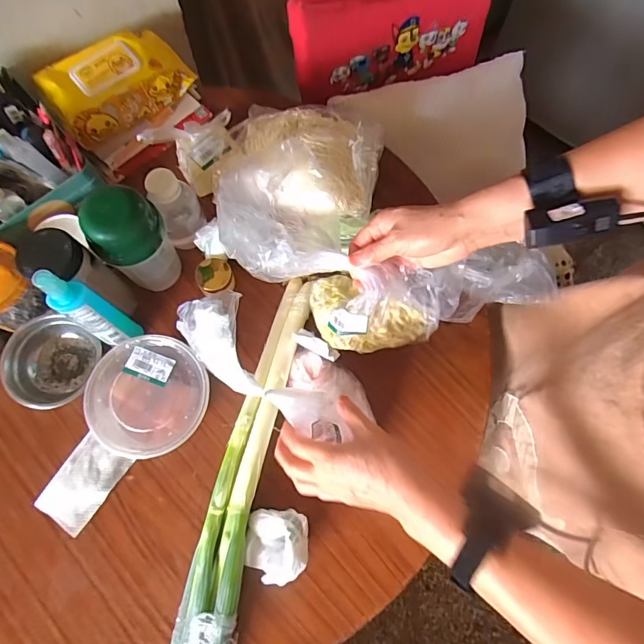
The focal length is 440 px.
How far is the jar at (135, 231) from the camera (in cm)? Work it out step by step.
Endpoints: (85, 196), (178, 279)
Physical size ≈ 15.7 cm
Size in pixels = sqrt((178 - 85)^2 + (279 - 196)^2) = 125 px
Depth = focal length * physical size / size in pixels = 440 * 15.7 / 125 = 55.3 cm
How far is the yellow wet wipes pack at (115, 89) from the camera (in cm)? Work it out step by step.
Endpoints: (57, 113), (177, 54)
Physical size ≈ 21.0 cm
Size in pixels = sqrt((177 - 57)^2 + (113 - 54)^2) = 134 px
Depth = focal length * physical size / size in pixels = 440 * 21.0 / 134 = 69.0 cm
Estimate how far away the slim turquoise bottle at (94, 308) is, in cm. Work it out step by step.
Endpoints: (33, 272), (131, 338)
Physical size ≈ 13.9 cm
Size in pixels = sqrt((131 - 33)^2 + (338 - 272)^2) = 118 px
Depth = focal length * physical size / size in pixels = 440 * 13.9 / 118 = 51.8 cm
